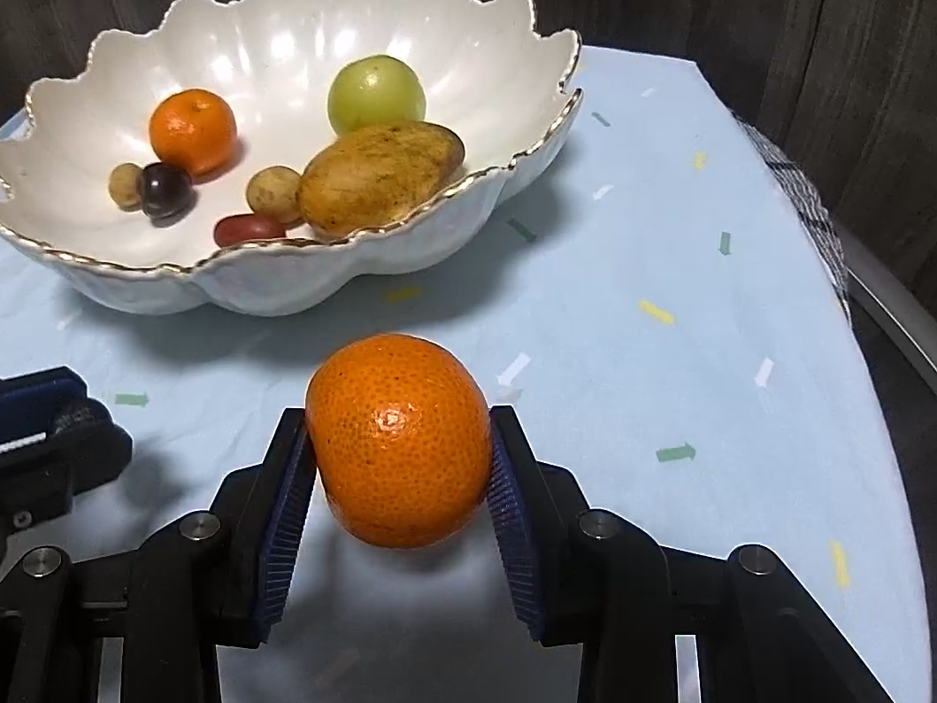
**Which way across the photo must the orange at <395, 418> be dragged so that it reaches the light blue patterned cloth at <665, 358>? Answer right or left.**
right

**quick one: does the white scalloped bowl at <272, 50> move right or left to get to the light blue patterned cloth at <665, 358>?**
right

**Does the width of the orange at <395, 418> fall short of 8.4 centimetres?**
yes

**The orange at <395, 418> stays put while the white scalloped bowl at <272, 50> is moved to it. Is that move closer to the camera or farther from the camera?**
closer

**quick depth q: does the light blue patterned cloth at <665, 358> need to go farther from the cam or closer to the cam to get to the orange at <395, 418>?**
closer

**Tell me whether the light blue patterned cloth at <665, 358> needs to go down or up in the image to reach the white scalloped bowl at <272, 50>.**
up

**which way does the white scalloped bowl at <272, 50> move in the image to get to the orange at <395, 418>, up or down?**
down

